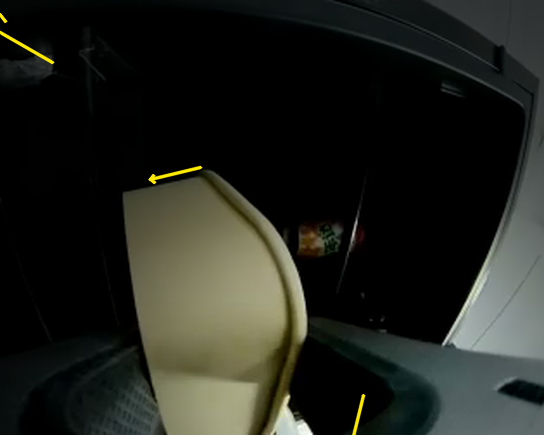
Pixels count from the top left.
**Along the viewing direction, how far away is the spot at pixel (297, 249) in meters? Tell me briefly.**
0.344 m or so.

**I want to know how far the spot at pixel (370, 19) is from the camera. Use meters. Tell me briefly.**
Around 0.103 m.

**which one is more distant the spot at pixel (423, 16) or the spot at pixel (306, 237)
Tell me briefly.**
The spot at pixel (306, 237).

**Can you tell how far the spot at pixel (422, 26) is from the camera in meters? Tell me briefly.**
0.113 m, roughly.

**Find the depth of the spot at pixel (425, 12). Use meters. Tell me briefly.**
Somewhere near 0.110 m.

